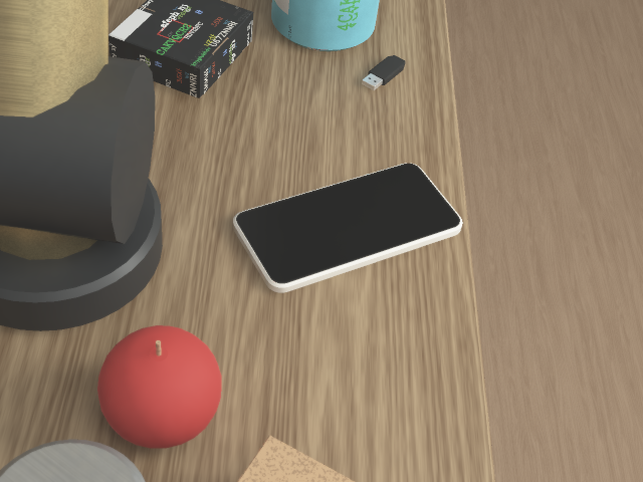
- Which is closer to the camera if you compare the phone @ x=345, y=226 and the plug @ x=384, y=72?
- Closer: the phone
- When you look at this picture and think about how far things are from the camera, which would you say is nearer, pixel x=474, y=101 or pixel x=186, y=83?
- Pixel x=186, y=83, I think.
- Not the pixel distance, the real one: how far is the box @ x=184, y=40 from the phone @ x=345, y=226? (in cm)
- Roughly 20.4 cm.
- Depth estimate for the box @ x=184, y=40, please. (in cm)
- The box @ x=184, y=40 sits about 71.0 cm away.
